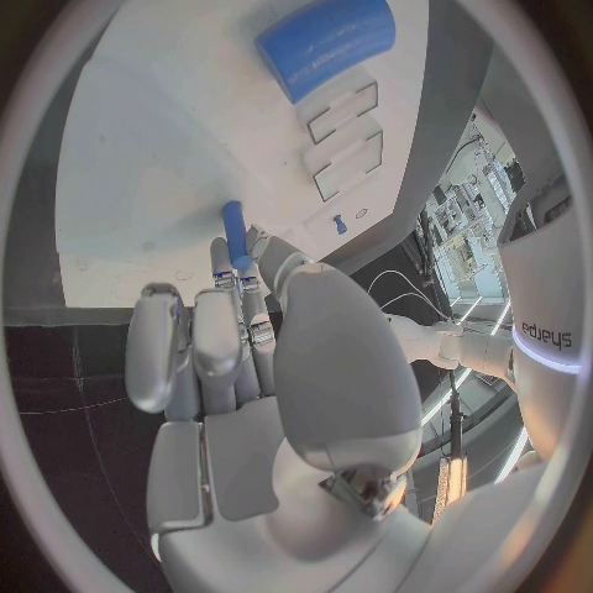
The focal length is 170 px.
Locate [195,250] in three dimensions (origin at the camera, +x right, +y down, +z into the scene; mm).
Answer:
(-102, -39, 159)

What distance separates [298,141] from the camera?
107 mm

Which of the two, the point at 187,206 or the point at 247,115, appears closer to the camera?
the point at 247,115

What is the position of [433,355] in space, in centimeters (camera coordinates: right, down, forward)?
(41.4, 14.0, 36.8)

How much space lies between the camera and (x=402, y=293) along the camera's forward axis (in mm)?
659

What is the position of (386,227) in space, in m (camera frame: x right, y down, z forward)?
(0.242, -0.137, 0.369)

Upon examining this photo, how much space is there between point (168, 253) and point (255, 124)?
0.129 meters

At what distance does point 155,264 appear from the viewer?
5.58 inches

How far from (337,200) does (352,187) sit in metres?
0.023

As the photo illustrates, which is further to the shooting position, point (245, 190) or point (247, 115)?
point (245, 190)

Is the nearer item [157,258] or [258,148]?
[258,148]

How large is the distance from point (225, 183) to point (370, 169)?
131mm

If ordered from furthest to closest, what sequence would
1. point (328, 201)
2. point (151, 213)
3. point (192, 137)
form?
point (328, 201) > point (151, 213) > point (192, 137)

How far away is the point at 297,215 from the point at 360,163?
0.086 m

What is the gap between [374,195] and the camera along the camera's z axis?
21.3 centimetres

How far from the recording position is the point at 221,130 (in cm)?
7.7

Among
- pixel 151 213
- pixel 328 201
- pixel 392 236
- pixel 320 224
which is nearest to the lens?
pixel 151 213

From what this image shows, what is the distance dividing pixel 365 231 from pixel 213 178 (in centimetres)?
31.4

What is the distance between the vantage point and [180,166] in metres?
0.082

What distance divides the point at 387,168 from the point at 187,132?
0.215 metres

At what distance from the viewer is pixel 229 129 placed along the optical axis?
78 mm

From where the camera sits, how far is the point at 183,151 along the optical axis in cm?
7.5

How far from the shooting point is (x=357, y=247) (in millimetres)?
412
